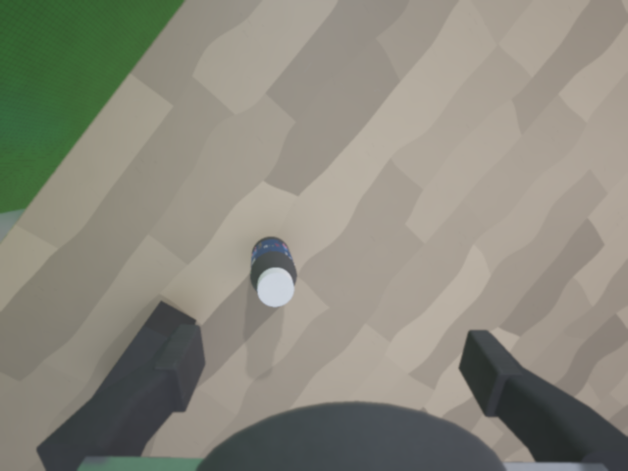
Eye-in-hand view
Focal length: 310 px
Now find how far the bottle at pixel (273,271) is from the spot at (252,440). Answer: That's roughly 20.2cm.
What's the extra depth of the spot at (235,387) beyond the bottle at pixel (273,271)? Answer: By about 12.9cm.
Need to know if the spot at (252,440) is further from the camera than the spot at (350,16). Return a boolean. Answer: false
For this image, determine the depth of the spot at (471,248). Answer: About 40.2cm.
distance from camera to the spot at (299,181)? Answer: I'd say 34.3cm.
hey which is further back, the spot at (510,297) or the spot at (179,256) Answer: It's the spot at (510,297).
Tell me how far it is between the spot at (350,16) and the spot at (235,387). Answer: I get 44.0cm.
